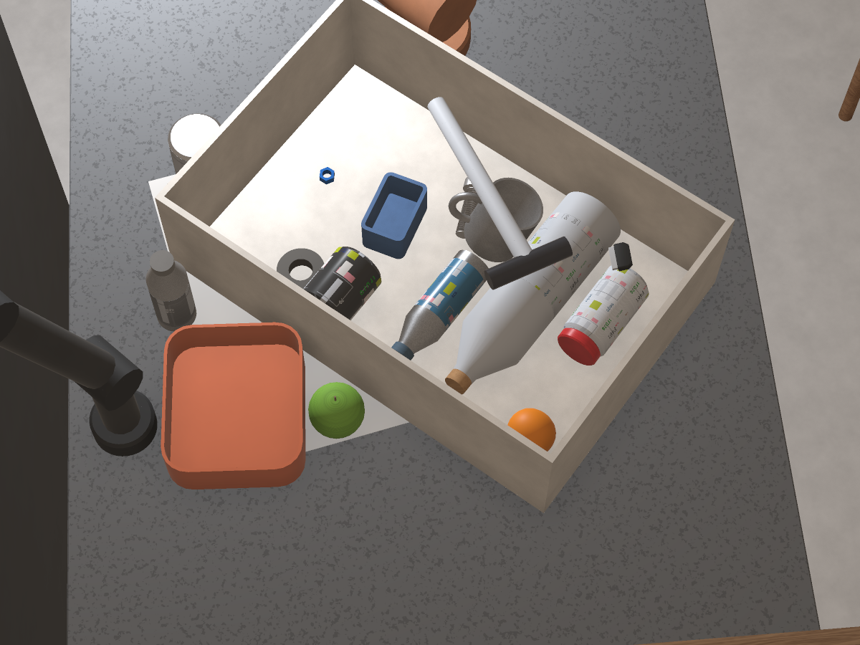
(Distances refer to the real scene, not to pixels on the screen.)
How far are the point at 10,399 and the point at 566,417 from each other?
2.647 feet

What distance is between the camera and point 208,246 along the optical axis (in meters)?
2.24

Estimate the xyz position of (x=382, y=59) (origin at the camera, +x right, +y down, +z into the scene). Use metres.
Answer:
(-0.065, -0.361, 2.451)

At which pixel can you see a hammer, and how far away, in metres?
[497,208], 2.261 metres

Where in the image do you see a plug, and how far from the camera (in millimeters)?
[620, 256], 2298 millimeters

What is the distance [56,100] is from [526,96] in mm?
1593

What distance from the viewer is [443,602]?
217.6cm

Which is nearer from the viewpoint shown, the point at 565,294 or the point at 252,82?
the point at 565,294

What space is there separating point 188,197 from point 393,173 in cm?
27.8

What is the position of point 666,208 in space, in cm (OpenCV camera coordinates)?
(30.2, -14.5, 228.2)

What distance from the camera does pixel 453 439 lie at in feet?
7.30

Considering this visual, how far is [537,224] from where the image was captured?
2403 mm

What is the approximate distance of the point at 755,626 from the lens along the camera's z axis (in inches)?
85.21

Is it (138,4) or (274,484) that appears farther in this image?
(138,4)

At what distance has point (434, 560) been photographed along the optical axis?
2.20 meters

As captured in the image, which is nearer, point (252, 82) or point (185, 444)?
point (185, 444)

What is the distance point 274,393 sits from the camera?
2.29 metres

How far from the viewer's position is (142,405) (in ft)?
7.39

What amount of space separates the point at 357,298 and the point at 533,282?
0.745ft
